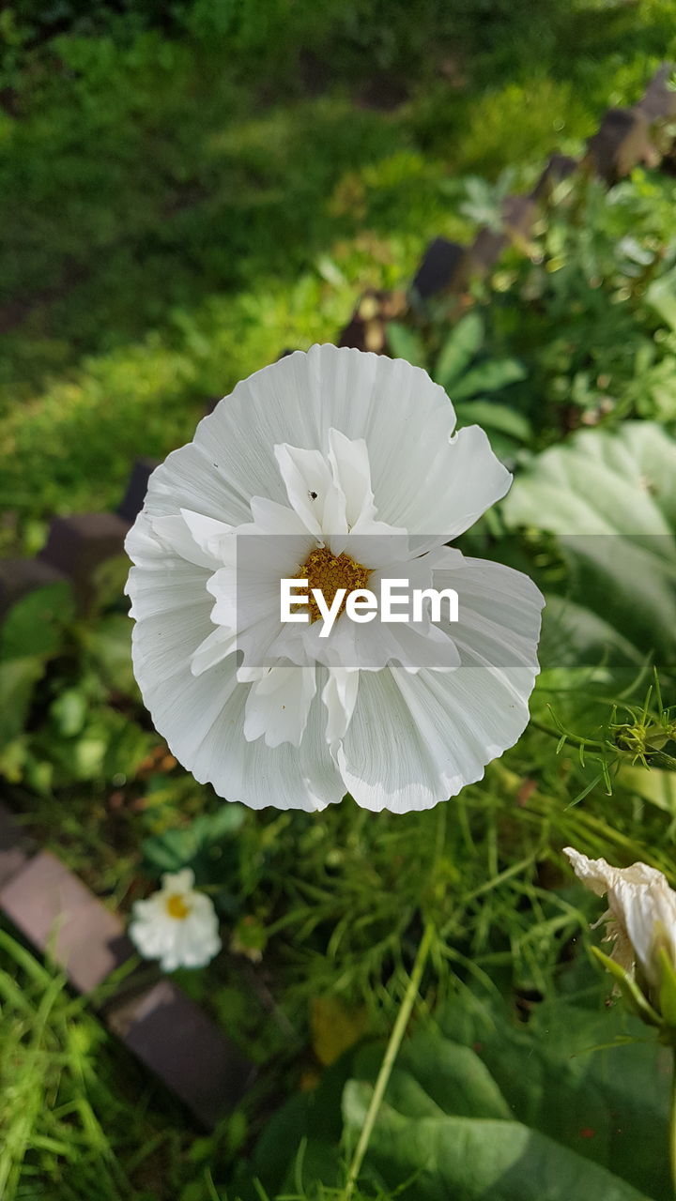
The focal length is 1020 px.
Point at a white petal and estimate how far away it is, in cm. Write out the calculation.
Location: (449, 706)
Edge pixels: (372, 807), (530, 582)
Apparent span = √((530 - 372)² + (807 - 582)²) = 275 px
True span ≈ 4.8 cm
Depth = focal length × true span / apparent span = 1020 × 4.8 / 275 = 17.8 cm
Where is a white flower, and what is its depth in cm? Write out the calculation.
Location: (358, 523)
Edge pixels: (299, 353), (361, 803)
Apparent span = √((361 - 299)² + (803 - 353)²) = 454 px
True span ≈ 7.7 cm
Depth = focal length × true span / apparent span = 1020 × 7.7 / 454 = 17.3 cm
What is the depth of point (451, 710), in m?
0.178
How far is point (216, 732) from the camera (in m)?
0.179
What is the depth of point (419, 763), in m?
0.176
